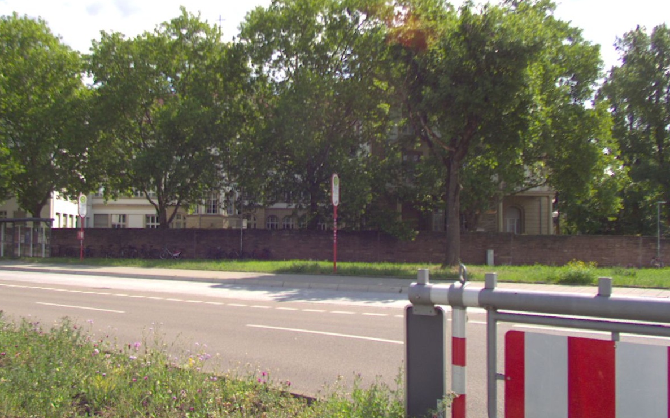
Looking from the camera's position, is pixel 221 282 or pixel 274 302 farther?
pixel 221 282

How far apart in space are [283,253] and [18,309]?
29.6 meters

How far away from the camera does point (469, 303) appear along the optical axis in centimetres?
1333

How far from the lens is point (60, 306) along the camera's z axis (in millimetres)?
10975

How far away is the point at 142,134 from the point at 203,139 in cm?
814

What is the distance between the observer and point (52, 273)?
78.7 ft

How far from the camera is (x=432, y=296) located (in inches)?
594

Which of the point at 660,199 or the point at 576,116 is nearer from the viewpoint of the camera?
the point at 576,116

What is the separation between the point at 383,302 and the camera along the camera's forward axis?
45.8ft

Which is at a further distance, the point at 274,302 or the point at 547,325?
the point at 274,302

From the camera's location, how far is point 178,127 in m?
35.1

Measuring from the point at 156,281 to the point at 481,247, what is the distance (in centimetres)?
2626

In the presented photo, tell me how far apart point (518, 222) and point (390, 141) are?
1800 centimetres

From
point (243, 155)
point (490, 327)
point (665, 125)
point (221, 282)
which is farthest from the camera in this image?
point (665, 125)

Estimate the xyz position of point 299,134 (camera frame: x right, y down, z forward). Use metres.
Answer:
(-2.54, -5.03, 39.48)

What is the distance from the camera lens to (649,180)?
5802 cm

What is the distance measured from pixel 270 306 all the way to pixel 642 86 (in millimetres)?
53114

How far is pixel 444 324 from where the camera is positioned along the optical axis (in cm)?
948

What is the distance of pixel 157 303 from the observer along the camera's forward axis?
12.6m

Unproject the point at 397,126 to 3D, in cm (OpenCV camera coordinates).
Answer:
(493, -649, 4709)

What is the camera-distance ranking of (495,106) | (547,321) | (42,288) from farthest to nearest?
(495,106), (42,288), (547,321)

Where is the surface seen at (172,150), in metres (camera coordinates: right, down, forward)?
(-10.45, -3.65, 35.15)

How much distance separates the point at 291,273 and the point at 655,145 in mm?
51799
